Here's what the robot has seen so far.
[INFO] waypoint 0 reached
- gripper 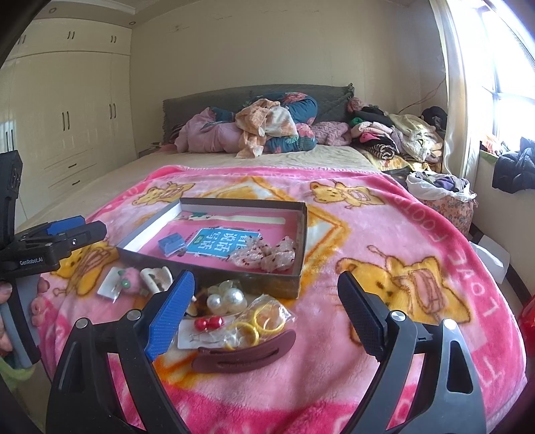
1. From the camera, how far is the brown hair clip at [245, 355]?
15.9 centimeters
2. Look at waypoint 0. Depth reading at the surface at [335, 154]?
117.8 centimeters
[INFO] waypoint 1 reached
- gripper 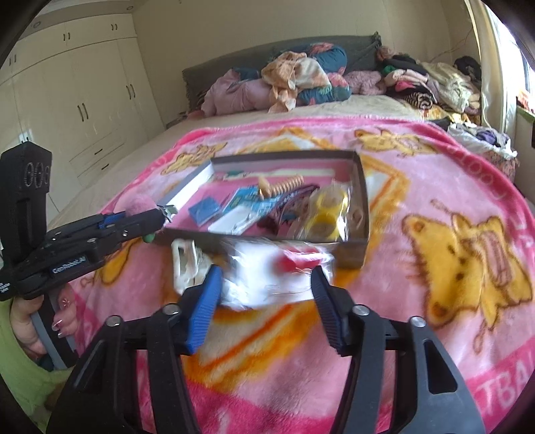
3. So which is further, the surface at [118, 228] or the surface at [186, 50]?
the surface at [186, 50]
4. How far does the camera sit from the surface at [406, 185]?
26.8 centimeters
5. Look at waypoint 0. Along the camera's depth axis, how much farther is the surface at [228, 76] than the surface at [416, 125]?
69.7 centimeters
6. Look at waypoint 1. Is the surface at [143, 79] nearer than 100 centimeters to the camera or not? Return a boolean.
false
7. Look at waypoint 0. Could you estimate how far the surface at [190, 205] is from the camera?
47.1 centimeters
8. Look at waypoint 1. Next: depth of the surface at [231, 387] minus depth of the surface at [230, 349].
-2.8 centimeters
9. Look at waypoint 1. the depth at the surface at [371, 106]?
84.0 centimeters
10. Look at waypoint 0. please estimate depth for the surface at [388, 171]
133.5 centimeters
